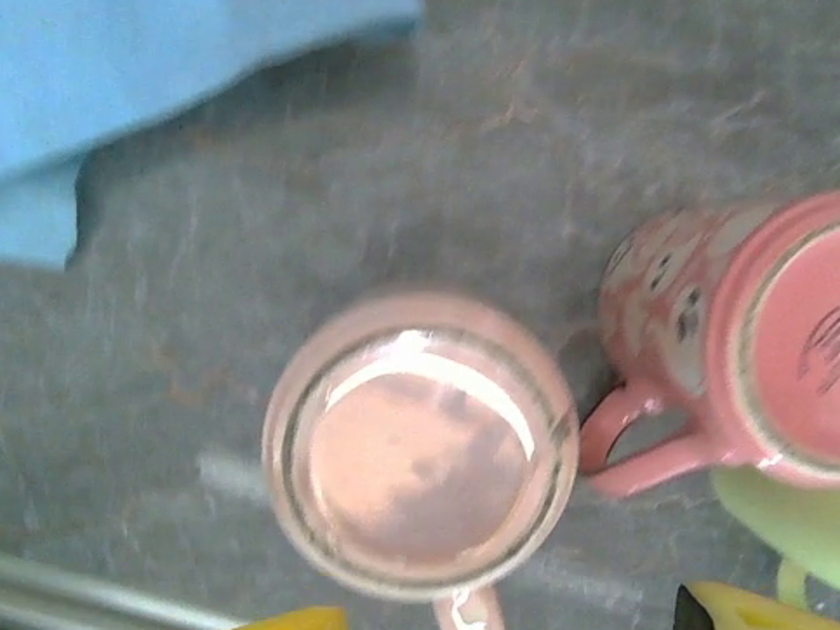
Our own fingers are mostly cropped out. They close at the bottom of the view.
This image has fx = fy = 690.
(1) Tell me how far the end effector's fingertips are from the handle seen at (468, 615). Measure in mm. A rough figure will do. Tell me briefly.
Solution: Around 121 millimeters to the handle seen at (468, 615).
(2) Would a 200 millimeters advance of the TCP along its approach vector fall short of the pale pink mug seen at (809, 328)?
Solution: No.
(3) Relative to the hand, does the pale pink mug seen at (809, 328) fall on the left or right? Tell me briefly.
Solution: right
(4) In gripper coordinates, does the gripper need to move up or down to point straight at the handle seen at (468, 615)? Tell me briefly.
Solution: Shift down.
